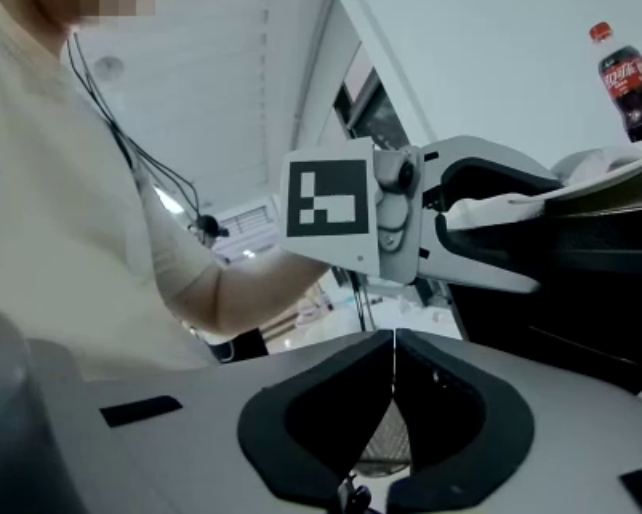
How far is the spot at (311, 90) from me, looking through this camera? 189.0cm
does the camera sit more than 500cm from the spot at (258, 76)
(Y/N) N
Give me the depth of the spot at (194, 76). 177.8cm
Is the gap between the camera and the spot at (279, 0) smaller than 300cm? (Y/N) Y
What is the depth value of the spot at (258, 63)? 186.6cm
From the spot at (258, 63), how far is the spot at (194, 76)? 58.7cm
